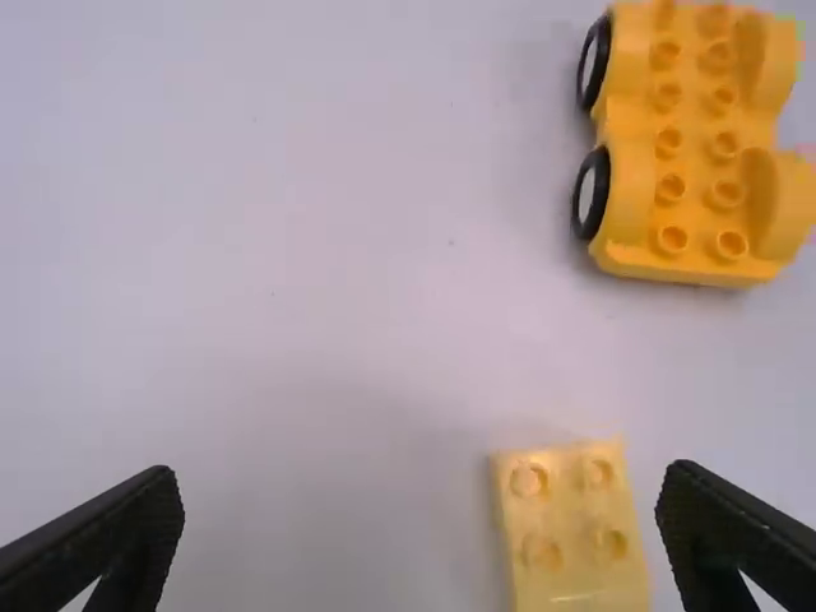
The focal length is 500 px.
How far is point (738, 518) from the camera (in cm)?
7.2
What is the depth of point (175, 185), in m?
0.166
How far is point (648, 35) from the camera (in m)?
0.142
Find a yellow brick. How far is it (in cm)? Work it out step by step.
Pixel: (571, 523)
Edges: (503, 539), (637, 524)
Apparent size = √((637 - 503)² + (539 - 524)²) = 135 px
Actual size ≈ 3.2 cm
Depth = focal length × actual size / apparent size = 500 × 3.2 / 135 = 11.9 cm
